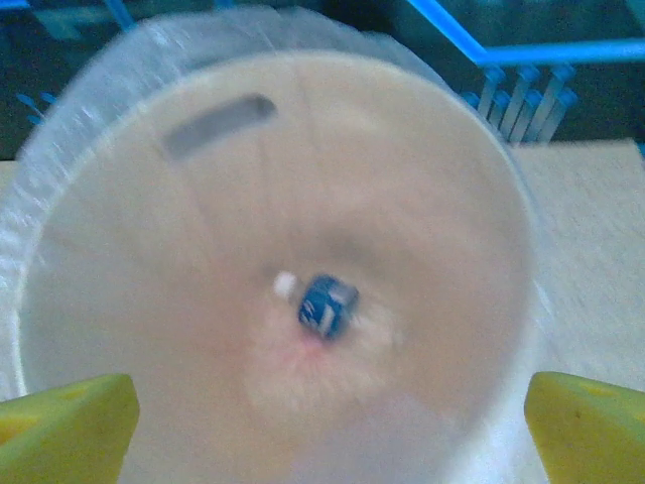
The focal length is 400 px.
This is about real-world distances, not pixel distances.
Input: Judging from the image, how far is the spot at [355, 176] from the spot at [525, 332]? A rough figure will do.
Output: My estimate is 20 centimetres.
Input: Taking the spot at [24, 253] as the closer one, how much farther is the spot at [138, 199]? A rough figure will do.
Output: Approximately 7 centimetres.
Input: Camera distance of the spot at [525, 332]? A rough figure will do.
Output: Estimated at 16 centimetres.
